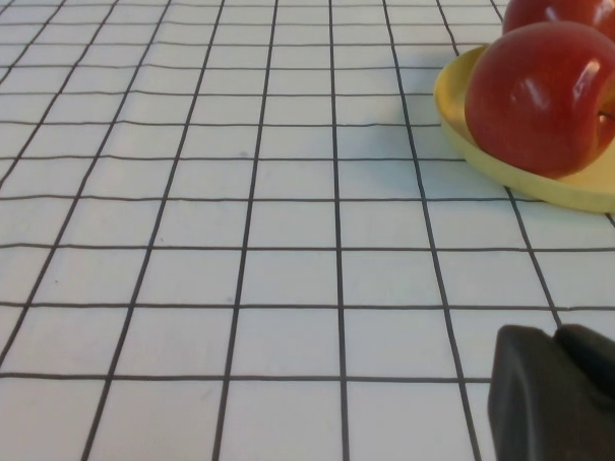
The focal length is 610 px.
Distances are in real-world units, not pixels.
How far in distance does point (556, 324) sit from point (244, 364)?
5.48 inches

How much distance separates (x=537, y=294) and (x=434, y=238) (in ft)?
0.19

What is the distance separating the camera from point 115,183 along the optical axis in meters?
0.36

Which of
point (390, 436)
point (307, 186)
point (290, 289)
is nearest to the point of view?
point (390, 436)

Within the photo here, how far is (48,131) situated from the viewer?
0.40 m

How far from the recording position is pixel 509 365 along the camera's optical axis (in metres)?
0.10

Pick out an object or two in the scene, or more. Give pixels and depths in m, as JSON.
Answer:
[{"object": "apples", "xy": [544, 96], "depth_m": 0.312}, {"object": "yellow plate", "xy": [596, 188], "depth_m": 0.340}]

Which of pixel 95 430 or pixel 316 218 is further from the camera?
pixel 316 218

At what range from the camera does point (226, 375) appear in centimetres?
25.8

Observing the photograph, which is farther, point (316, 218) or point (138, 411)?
point (316, 218)

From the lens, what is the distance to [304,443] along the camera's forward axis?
0.23m

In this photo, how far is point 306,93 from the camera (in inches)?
17.00

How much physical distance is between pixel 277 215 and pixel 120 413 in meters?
0.13

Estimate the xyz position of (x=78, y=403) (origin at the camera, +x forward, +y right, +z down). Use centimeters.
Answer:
(25.0, -9.3, 7.0)

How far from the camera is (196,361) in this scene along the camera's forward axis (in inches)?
10.38

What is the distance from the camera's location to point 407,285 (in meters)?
0.29

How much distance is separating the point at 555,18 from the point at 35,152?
0.33m

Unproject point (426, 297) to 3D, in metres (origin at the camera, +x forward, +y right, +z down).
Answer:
(0.289, 0.056, 0.031)
